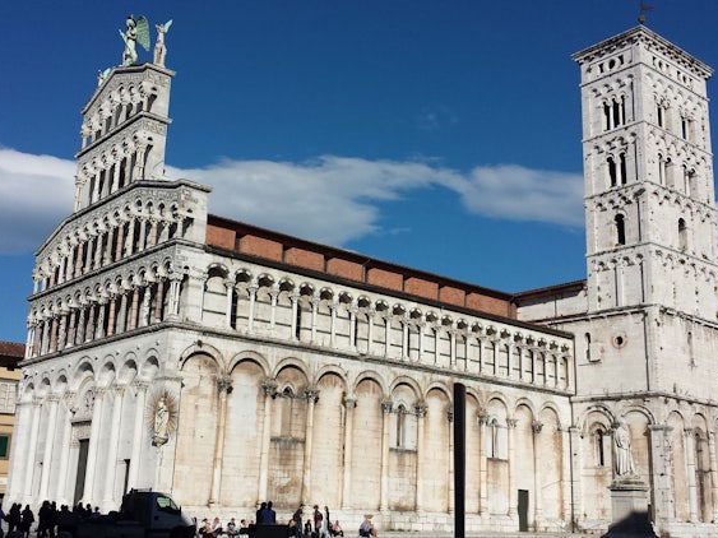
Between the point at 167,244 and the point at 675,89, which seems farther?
the point at 675,89

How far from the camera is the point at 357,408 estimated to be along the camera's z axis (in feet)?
126

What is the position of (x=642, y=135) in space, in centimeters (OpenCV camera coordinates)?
(1568, -738, 4872)

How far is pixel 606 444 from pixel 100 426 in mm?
26199

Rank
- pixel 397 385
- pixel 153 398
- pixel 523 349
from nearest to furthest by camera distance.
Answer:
pixel 153 398 → pixel 397 385 → pixel 523 349

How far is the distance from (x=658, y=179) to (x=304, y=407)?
82.6 feet

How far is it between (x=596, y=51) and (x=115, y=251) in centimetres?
3110

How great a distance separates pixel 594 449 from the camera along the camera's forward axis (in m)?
47.1

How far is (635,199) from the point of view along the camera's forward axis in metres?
48.3

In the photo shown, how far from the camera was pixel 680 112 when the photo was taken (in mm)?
52146

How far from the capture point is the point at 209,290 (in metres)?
34.4

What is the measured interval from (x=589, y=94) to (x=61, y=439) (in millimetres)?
35216

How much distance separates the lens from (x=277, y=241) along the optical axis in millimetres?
39796

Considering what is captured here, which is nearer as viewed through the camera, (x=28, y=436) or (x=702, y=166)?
(x=28, y=436)

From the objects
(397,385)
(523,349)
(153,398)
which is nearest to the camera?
(153,398)

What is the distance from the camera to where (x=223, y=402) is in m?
33.6

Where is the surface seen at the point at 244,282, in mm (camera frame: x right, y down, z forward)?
(-4674, 547, 35563)

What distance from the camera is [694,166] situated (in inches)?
2036

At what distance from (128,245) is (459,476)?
30.9m

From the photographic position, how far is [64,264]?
1651 inches

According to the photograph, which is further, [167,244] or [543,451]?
[543,451]

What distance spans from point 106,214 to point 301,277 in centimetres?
933

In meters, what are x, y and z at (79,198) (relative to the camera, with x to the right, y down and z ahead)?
(-13.65, -3.46, 42.60)
